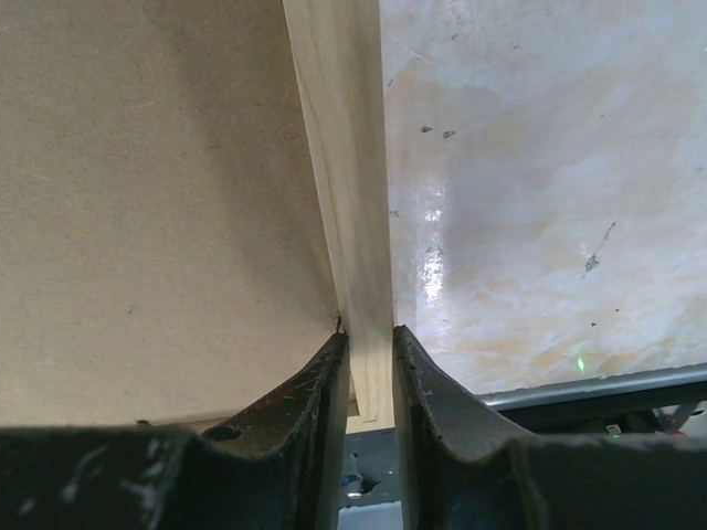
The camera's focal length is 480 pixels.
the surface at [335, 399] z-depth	9.6 centimetres
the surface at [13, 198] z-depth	11.1 centimetres
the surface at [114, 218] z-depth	11.8 centimetres
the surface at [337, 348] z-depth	11.9 centimetres
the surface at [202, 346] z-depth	15.6 centimetres
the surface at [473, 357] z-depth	19.0 centimetres
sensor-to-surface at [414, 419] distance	8.0 centimetres
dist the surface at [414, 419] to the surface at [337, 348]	4.2 centimetres
